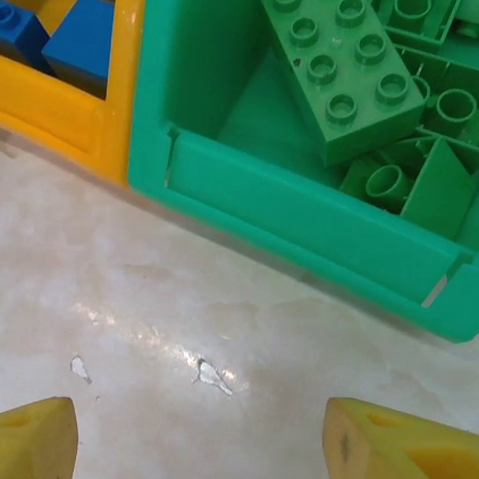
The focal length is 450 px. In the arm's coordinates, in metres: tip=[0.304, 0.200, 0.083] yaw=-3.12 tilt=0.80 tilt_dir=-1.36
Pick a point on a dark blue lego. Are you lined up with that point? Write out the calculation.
Dark blue lego: pixel (7, 28)
Where the gripper would land if it went straight down: (238, 414)
Offset right in the image ≈ -0.082 m
Offset up in the image ≈ 0.145 m
Image right, in the arm's axes = (cos(yaw), sin(yaw)) = (cos(-3.12), sin(-3.12)) = (-1.000, -0.022)
Image up, in the arm's axes = (-sin(yaw), cos(yaw)) = (0.022, -1.000)
Move = offset right × image right + offset up × image up = -0.082 × (-1.000, -0.022) + 0.145 × (0.022, -1.000) = (0.085, -0.143) m
Target = tip + move = (0.304, 0.200) + (0.085, -0.143) = (0.389, 0.057) m
Length of the move = √(0.085² + (-0.143)²) = 0.166 m
Lined up (within 0.02 m)? 0.166 ≥ 0.02, so no
